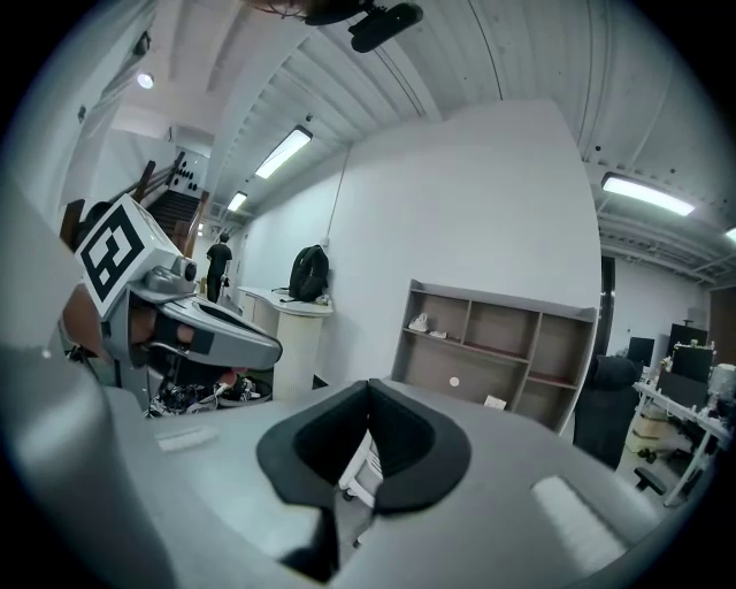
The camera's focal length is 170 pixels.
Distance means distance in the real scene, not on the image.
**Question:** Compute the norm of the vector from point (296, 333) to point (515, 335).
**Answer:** approx. 119.7 centimetres

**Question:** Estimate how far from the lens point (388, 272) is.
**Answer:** approx. 115.9 centimetres

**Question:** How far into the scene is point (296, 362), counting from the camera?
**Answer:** approx. 102.1 centimetres

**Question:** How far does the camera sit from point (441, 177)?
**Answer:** approx. 98.2 centimetres

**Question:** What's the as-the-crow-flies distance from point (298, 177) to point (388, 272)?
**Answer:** approx. 241.4 centimetres

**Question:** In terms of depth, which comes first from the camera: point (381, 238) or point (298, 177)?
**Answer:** point (381, 238)

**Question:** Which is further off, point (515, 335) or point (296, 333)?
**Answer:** point (296, 333)

